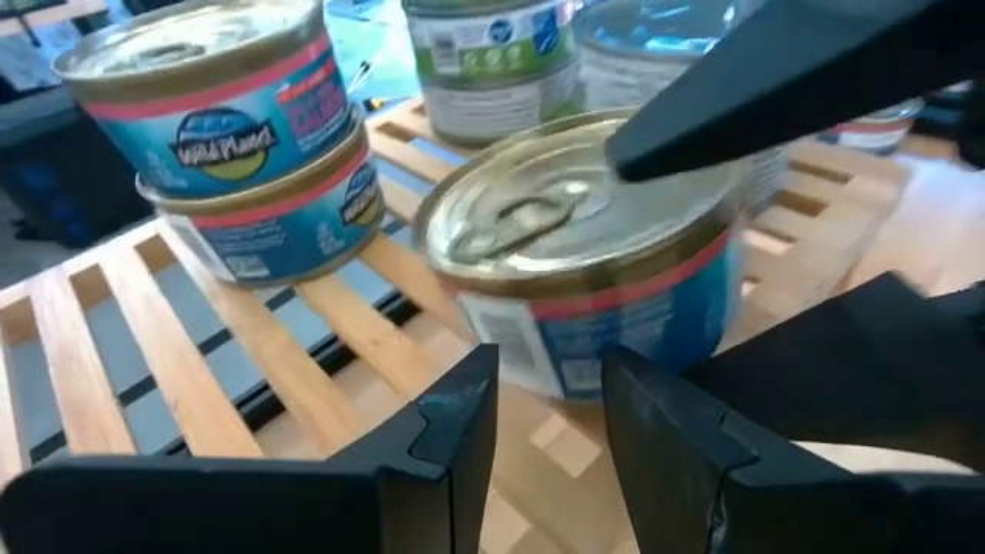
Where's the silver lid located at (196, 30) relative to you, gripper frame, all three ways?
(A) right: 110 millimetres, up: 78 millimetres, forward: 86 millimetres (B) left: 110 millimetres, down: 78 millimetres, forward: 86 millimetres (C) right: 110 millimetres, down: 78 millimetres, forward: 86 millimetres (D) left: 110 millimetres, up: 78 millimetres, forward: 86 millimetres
D
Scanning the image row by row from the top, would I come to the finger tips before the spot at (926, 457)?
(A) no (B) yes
B
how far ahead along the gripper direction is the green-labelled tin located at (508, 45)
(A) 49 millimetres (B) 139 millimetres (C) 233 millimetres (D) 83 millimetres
B
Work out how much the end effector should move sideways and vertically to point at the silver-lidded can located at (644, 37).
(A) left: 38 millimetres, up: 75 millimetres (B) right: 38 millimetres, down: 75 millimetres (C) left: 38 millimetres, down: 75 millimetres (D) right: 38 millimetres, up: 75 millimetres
D
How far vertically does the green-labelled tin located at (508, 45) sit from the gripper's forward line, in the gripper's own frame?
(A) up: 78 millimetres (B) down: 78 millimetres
A
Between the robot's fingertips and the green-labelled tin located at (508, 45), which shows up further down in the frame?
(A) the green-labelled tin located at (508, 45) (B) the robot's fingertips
B
